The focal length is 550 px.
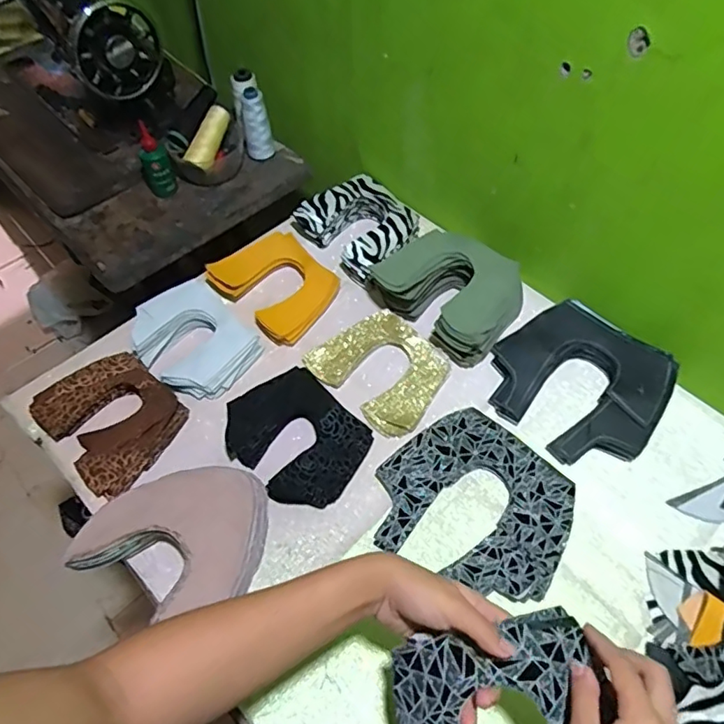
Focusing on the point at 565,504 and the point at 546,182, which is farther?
the point at 546,182

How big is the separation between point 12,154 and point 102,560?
2.878ft

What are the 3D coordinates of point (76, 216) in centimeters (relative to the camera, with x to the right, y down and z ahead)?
(-46.3, -23.6, 89.5)

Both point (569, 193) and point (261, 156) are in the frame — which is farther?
point (261, 156)

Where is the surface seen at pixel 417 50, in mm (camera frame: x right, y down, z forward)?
(71, -400, 710)

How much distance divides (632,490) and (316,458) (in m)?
0.353

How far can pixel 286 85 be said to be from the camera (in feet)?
3.248

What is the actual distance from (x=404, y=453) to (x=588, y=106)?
0.409 m

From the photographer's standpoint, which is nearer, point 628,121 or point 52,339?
point 628,121

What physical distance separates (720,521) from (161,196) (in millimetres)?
892

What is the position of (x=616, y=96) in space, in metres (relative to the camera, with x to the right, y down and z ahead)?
(0.245, -0.255, 0.531)

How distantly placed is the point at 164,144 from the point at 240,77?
0.168 metres

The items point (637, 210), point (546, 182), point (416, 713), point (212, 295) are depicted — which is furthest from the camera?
point (212, 295)

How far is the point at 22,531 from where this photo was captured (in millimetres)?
1390

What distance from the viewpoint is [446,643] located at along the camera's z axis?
0.421m

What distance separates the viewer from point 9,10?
124.9cm

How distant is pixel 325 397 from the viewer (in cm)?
67.8

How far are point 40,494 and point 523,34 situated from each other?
1.465 m

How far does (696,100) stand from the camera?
49.3cm

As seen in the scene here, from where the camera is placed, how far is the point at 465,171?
74.2 centimetres

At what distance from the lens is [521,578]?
54.7 centimetres

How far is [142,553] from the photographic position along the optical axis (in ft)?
1.924

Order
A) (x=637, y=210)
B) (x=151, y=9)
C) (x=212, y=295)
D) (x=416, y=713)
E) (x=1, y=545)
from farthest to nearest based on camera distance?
(x=1, y=545), (x=151, y=9), (x=212, y=295), (x=637, y=210), (x=416, y=713)
